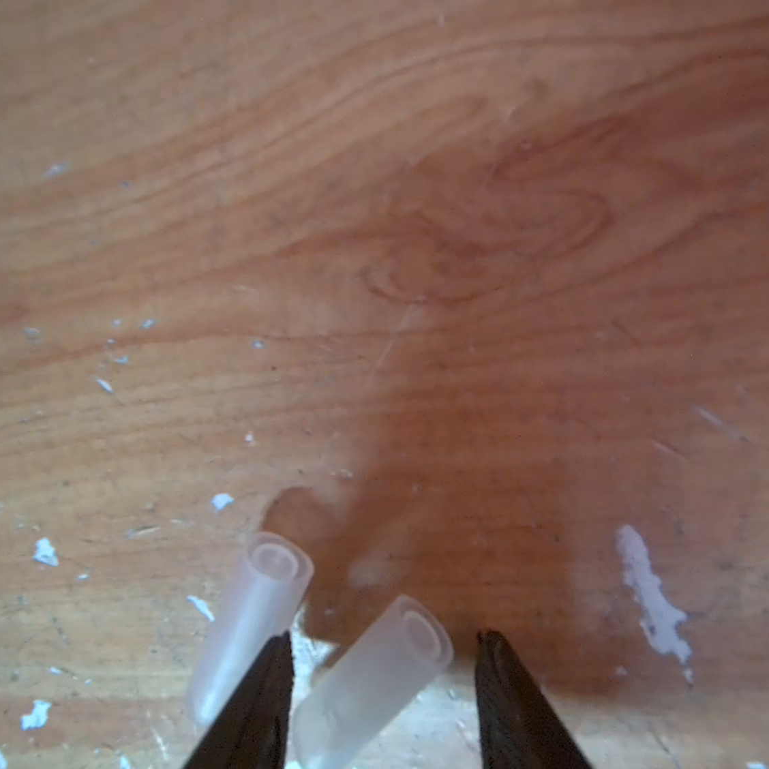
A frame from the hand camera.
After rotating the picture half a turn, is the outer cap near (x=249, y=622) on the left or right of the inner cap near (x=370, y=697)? right
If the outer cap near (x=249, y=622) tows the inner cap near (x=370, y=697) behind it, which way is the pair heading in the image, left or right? left
